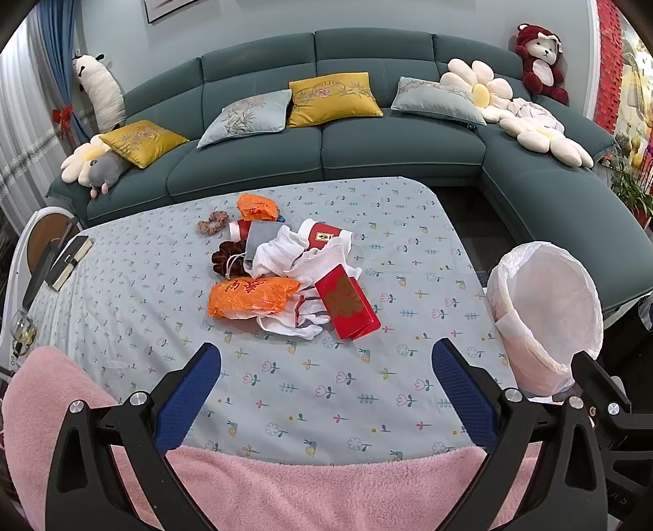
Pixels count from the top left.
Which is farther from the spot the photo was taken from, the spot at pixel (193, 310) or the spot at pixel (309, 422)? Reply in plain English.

The spot at pixel (193, 310), it's more distant.

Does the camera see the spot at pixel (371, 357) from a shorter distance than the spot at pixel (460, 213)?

Yep.

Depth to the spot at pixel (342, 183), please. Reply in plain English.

It's about 59.8 cm away.

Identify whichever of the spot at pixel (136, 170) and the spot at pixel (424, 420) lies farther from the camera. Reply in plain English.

The spot at pixel (136, 170), by depth.

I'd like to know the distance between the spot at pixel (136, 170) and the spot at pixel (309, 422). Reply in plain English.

Straight line: 142.9 cm.

